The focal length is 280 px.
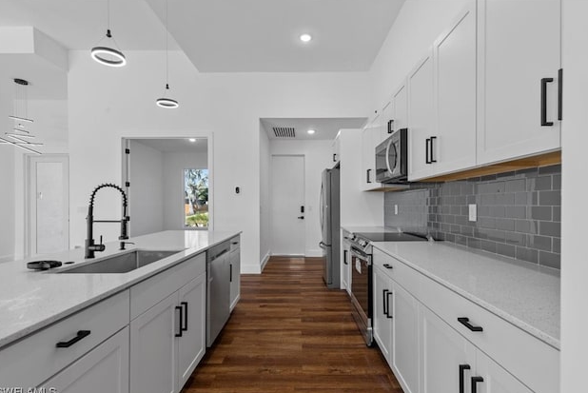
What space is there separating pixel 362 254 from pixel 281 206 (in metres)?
4.05

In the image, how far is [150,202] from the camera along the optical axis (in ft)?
24.1

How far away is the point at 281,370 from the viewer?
2046 millimetres

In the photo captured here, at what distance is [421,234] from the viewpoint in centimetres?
275

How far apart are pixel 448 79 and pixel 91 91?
5.34 metres

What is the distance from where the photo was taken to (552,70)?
0.92m

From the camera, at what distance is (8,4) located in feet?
11.4

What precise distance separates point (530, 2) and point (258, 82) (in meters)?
4.18

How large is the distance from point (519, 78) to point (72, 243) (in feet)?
19.5

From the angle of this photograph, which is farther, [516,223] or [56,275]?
[516,223]

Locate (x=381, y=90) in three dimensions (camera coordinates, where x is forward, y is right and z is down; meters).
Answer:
(4.03, 1.25, -1.51)

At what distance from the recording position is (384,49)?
3831 millimetres

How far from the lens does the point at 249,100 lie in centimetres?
474

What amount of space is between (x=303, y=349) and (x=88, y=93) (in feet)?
16.8

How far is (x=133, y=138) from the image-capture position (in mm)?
4744

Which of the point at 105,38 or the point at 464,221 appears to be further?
the point at 105,38

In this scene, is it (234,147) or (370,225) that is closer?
(370,225)

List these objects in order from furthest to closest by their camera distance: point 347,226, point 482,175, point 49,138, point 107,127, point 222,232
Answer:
1. point 49,138
2. point 107,127
3. point 347,226
4. point 222,232
5. point 482,175

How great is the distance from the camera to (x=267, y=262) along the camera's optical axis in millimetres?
5664

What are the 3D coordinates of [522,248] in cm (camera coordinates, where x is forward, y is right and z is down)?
(144, 118, 27)

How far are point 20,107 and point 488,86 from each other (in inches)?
294

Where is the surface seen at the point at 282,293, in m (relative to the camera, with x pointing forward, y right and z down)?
(3.75, -0.15, 1.28)

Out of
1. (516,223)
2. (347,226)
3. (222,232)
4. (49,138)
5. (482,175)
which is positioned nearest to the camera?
(516,223)
